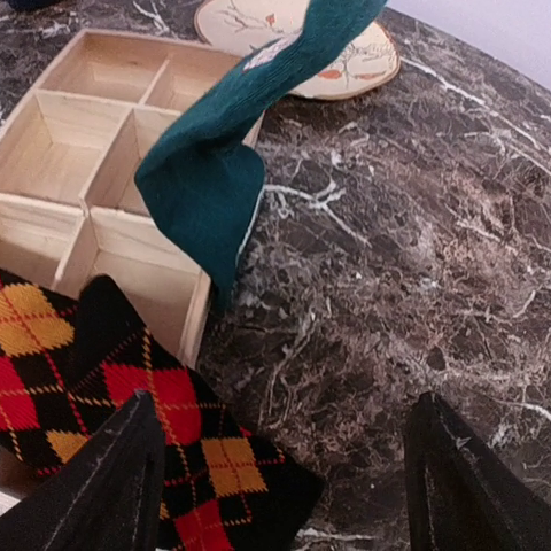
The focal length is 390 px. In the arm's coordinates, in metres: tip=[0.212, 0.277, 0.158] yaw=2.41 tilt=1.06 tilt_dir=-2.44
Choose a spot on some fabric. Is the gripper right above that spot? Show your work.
Fabric: pixel (33, 364)
Going straight down, the gripper lands at: (229, 435)
Error right in the picture ≈ -0.092 m
Error up in the picture ≈ 0.020 m
Picture right, in the arm's axes = (cos(yaw), sin(yaw)) = (cos(2.41), sin(2.41)) = (-0.744, 0.668)
Picture up, in the arm's axes = (-sin(yaw), cos(yaw)) = (-0.668, -0.744)
Move = error right × picture right + error up × picture up = -0.092 × (-0.744, 0.668) + 0.020 × (-0.668, -0.744) = (0.055, -0.076) m
Target = tip + move = (0.212, 0.277) + (0.055, -0.076) = (0.267, 0.201) m
Length of the move = √(0.055² + (-0.076)²) = 0.094 m
Lined up (within 0.02 m)? 0.094 ≥ 0.02, so no
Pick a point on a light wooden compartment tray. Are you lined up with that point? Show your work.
Light wooden compartment tray: pixel (49, 207)
Going straight down, the gripper lands at: (229, 435)
Error right in the picture ≈ -0.112 m
Error up in the picture ≈ 0.110 m
Picture right, in the arm's axes = (cos(yaw), sin(yaw)) = (cos(2.41), sin(2.41)) = (-0.744, 0.668)
Picture up, in the arm's axes = (-sin(yaw), cos(yaw)) = (-0.668, -0.744)
Move = error right × picture right + error up × picture up = -0.112 × (-0.744, 0.668) + 0.110 × (-0.668, -0.744) = (0.010, -0.157) m
Target = tip + move = (0.212, 0.277) + (0.010, -0.157) = (0.222, 0.120) m
Length of the move = √(0.010² + (-0.157)²) = 0.157 m
Lined up (within 0.02 m)? 0.157 ≥ 0.02, so no
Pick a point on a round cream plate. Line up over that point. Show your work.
Round cream plate: pixel (238, 28)
Going straight down, the gripper lands at: (229, 435)
Error right in the picture ≈ -0.018 m (as if seen from straight overhead; perspective puts the point's pixel right of the landing spot)
Error up in the picture ≈ 0.354 m
Picture right, in the arm's axes = (cos(yaw), sin(yaw)) = (cos(2.41), sin(2.41)) = (-0.744, 0.668)
Picture up, in the arm's axes = (-sin(yaw), cos(yaw)) = (-0.668, -0.744)
Move = error right × picture right + error up × picture up = -0.018 × (-0.744, 0.668) + 0.354 × (-0.668, -0.744) = (-0.223, -0.275) m
Target = tip + move = (0.212, 0.277) + (-0.223, -0.275) = (-0.011, 0.002) m
Length of the move = √((-0.223)² + (-0.275)²) = 0.354 m
Lined up to begin with (within 0.02 m)? 0.354 ≥ 0.02, so no
